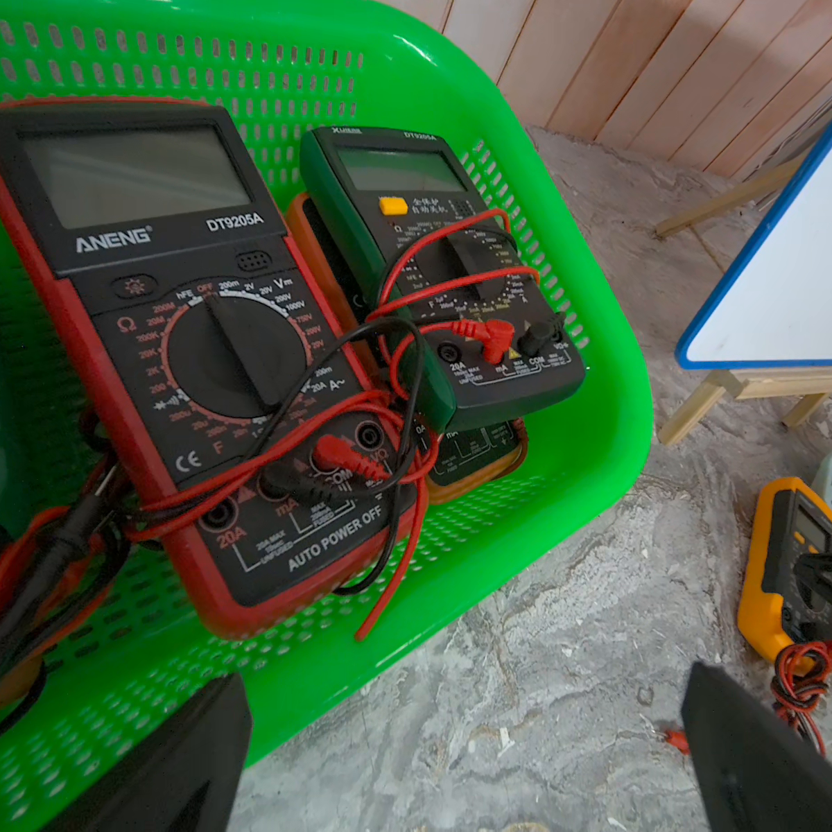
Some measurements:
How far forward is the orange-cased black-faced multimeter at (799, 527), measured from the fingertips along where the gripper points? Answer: 9.1 inches
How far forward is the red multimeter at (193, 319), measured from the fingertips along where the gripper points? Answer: 3.7 inches
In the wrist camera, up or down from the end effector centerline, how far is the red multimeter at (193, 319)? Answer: Up 1.8 inches
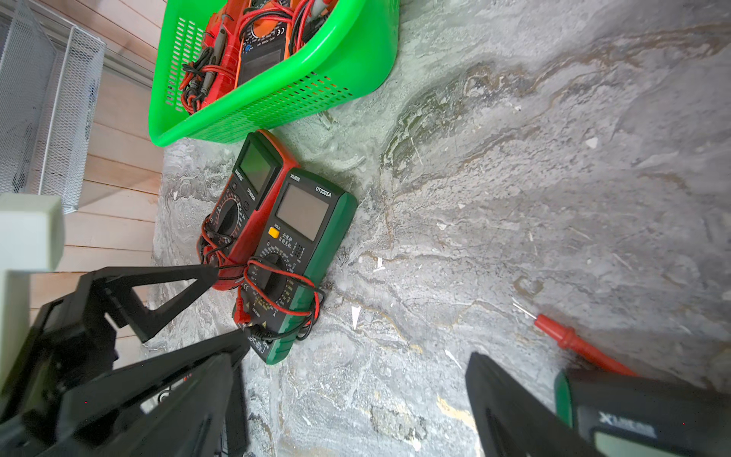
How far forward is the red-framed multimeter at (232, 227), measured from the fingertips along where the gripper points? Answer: 8.5 inches
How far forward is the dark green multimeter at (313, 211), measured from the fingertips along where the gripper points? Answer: 6.2 inches
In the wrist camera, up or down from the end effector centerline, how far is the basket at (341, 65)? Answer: Up 4.0 inches
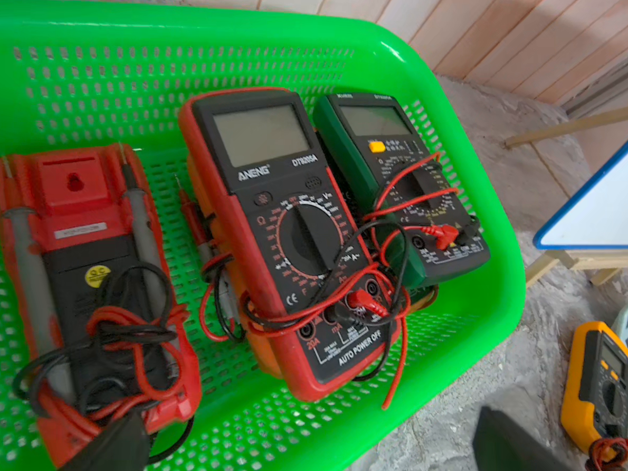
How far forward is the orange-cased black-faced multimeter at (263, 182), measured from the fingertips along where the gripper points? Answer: 5.6 inches
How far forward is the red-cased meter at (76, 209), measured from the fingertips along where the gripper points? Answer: 4.7 inches
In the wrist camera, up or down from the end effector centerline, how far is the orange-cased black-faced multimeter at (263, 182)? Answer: Up 0.5 inches
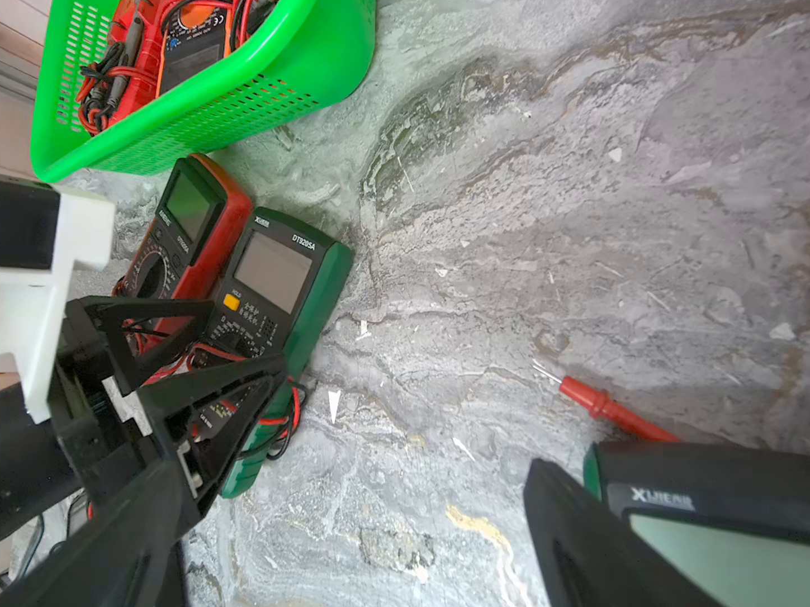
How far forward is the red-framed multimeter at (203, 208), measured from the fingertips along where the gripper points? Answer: 9.0 inches
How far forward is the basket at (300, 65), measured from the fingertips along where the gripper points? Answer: 7.2 inches
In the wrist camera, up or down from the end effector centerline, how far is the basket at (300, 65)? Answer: Up 3.6 inches
